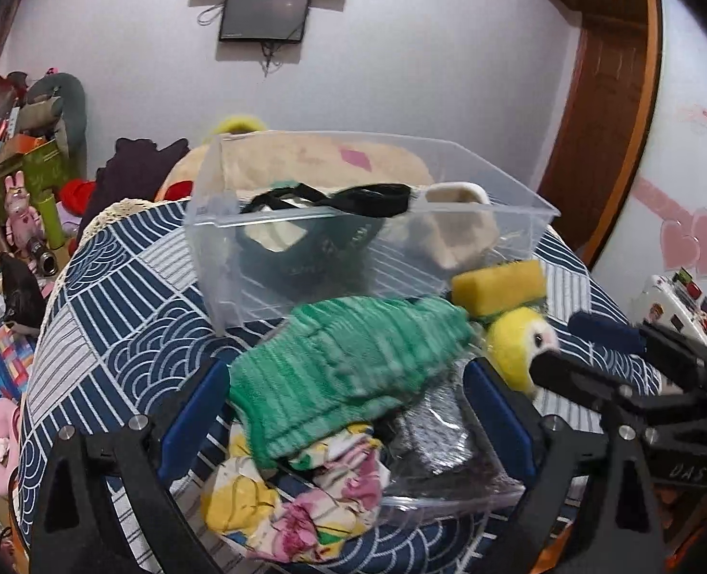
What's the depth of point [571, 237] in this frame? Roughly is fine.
About 65 in

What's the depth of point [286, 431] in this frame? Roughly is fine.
About 4 in

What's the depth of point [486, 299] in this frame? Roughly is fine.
About 6 in

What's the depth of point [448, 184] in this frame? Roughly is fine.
About 8 in

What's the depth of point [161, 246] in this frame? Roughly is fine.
About 8 in

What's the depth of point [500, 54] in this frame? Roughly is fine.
About 48 in

